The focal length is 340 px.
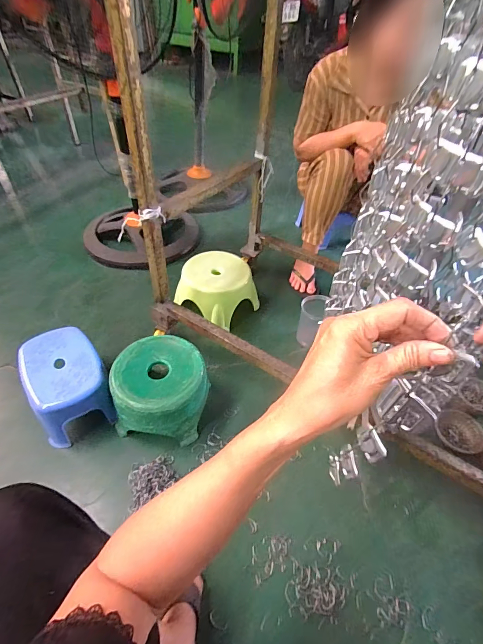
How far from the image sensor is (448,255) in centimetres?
33.8

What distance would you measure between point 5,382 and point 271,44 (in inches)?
43.22

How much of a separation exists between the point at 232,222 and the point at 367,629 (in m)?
1.391

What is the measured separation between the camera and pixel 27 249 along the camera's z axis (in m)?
1.405

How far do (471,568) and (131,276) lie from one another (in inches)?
49.83

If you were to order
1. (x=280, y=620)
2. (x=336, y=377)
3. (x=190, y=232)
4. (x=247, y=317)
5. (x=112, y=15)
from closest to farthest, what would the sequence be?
(x=336, y=377)
(x=112, y=15)
(x=280, y=620)
(x=247, y=317)
(x=190, y=232)

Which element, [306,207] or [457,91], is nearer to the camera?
[457,91]

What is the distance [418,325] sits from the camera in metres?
0.230

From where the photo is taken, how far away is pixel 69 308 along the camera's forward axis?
1172mm

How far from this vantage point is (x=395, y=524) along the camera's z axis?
71.9 cm

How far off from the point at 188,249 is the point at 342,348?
51.30 inches

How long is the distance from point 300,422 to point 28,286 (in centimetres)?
125.6

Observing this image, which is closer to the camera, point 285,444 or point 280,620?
point 285,444

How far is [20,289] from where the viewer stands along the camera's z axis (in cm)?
117.7

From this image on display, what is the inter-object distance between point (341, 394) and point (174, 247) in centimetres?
130.3

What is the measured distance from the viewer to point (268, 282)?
4.166ft

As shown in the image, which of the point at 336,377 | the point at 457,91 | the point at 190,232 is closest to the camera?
the point at 336,377

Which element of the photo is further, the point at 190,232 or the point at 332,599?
the point at 190,232

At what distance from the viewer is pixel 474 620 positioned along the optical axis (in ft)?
1.995

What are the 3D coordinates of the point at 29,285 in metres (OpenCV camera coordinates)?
(-0.745, -0.127, 1.195)

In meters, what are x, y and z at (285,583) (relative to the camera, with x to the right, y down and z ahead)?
(0.082, 0.488, 0.634)

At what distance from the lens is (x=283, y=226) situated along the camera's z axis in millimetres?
1585

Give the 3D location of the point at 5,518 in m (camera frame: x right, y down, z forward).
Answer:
(-0.238, 0.198, 0.342)
